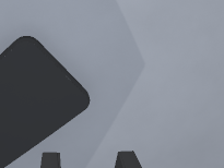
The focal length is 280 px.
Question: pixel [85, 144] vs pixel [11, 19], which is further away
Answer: pixel [85, 144]

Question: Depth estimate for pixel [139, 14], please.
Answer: 195 millimeters

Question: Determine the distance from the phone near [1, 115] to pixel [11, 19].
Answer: 74 millimeters

